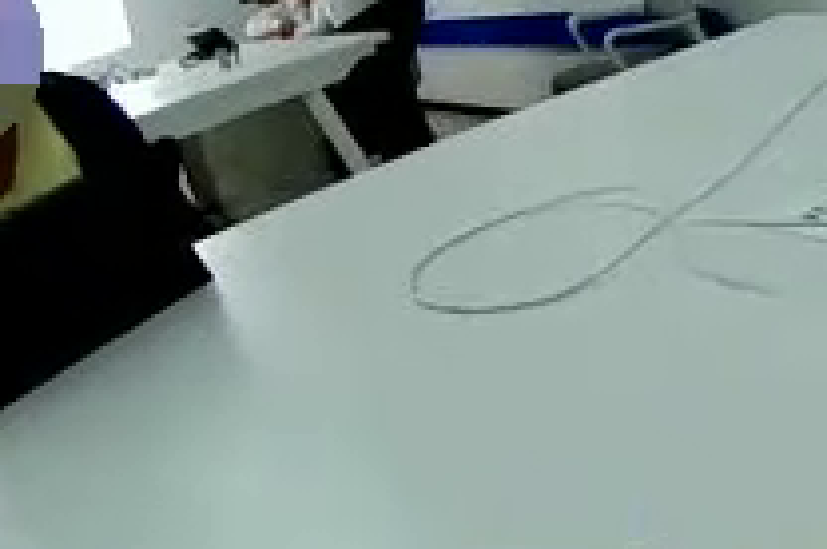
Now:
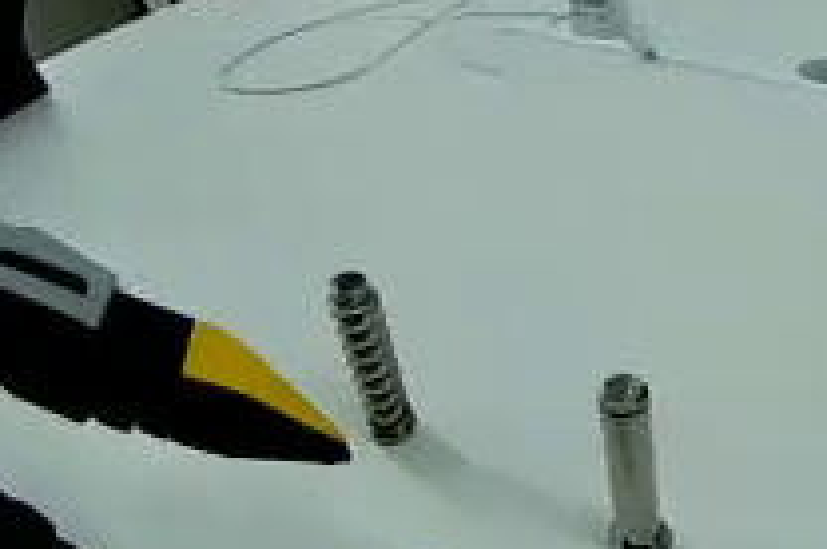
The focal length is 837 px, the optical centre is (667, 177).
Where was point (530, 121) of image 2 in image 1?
[812, 371]
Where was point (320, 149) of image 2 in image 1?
[543, 406]
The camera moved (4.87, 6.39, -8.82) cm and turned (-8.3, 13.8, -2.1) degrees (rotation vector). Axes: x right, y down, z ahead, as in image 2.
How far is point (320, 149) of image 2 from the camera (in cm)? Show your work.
Same point in image 1: (543, 406)
Lens distortion: too large to triangulate
Depth by eye ~ 44.2 cm
